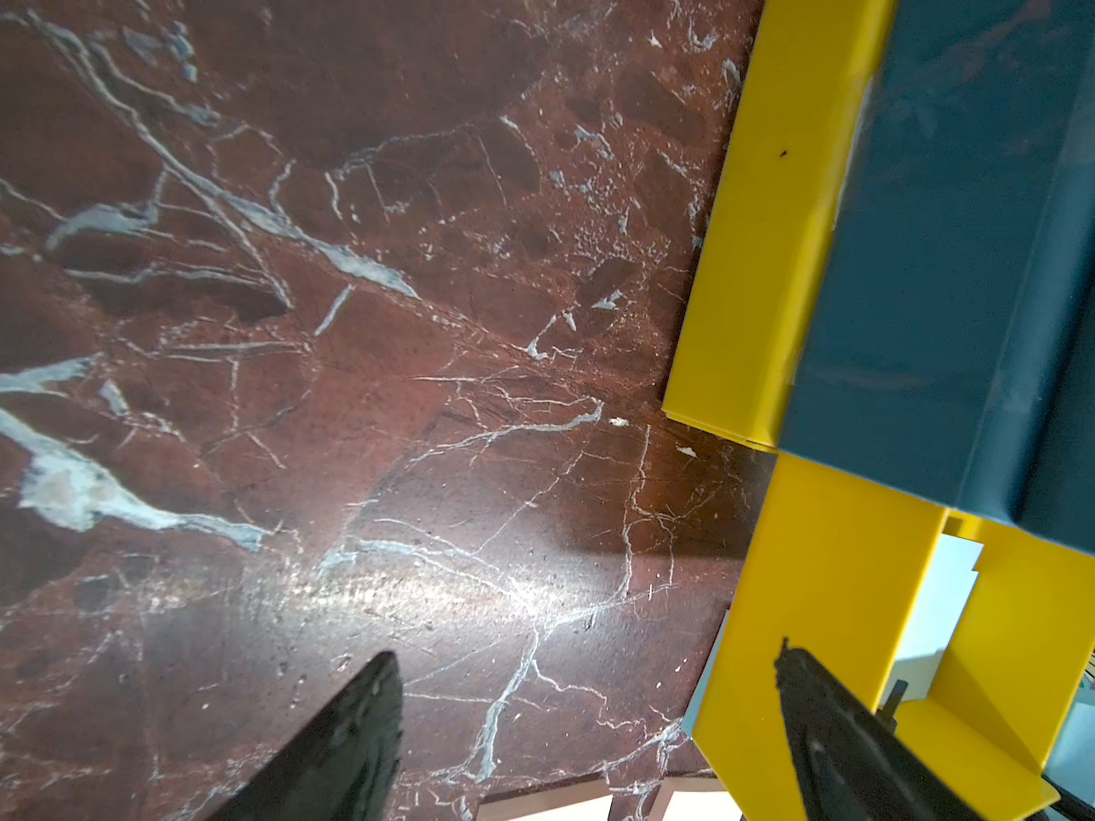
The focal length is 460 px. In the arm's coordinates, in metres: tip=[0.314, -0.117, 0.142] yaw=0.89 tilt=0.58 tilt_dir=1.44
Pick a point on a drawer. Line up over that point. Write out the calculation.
Drawer: pixel (1000, 283)
Spot straight below the gripper: (450, 484)
Offset right in the picture ~ 0.116 m
Offset up in the picture ~ 0.076 m
Picture right, in the arm's axes = (cos(yaw), sin(yaw)) = (cos(0.89), sin(0.89)) = (0.629, 0.777)
Picture up, in the arm's axes = (-sin(yaw), cos(yaw)) = (-0.777, 0.629)
Move = offset right * picture right + offset up * picture up = 0.116 * (0.629, 0.777) + 0.076 * (-0.777, 0.629) = (0.014, 0.138) m
Goal = tip + move = (0.314, -0.117) + (0.014, 0.138) = (0.328, 0.021) m
Length of the move = sqrt(0.014**2 + 0.138**2) = 0.139 m
Lined up before moving (within 0.02 m)? 0.139 >= 0.02, so no
